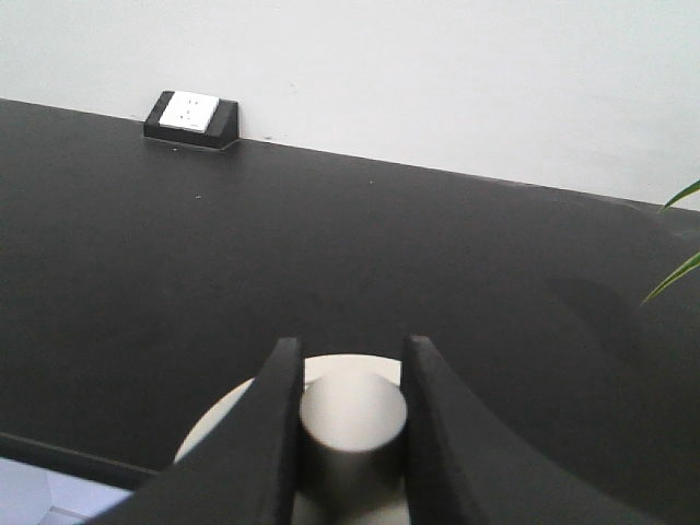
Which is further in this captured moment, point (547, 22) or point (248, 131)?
point (248, 131)

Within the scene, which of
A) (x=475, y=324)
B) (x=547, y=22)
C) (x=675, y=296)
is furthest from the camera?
(x=547, y=22)

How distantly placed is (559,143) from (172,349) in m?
0.733

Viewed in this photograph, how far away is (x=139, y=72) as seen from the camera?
102.0cm

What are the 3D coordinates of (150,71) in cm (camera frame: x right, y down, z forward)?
(-36.5, -32.0, 101.4)

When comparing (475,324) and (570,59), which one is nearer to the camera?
(475,324)

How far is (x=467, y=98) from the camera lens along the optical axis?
0.919 m

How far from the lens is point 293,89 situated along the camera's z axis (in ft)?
3.190

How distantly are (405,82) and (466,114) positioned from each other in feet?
0.387

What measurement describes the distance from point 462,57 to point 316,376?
727mm

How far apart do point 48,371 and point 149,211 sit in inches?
12.20

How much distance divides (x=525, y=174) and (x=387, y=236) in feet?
1.246

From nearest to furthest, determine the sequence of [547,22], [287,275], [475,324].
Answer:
[475,324], [287,275], [547,22]

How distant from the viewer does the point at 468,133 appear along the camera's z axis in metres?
0.945

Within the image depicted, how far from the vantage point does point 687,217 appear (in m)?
0.899

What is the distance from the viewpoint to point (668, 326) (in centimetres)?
58.3

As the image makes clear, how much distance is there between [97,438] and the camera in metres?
0.372

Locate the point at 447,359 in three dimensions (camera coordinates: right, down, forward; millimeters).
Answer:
(91, 104, 489)

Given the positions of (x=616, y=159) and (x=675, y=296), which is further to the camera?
(x=616, y=159)

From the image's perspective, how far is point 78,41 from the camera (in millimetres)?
1017

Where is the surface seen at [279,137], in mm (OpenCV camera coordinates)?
(-127, -201, 1019)

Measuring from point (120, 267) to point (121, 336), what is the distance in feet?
0.406

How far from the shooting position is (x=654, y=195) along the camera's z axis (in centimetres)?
93.3
